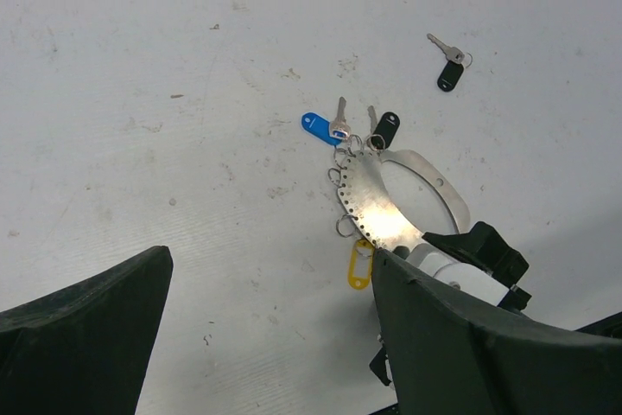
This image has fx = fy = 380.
Should you shift left or right to be lined up with the blue-tagged key near x=321, y=129? Answer: Right
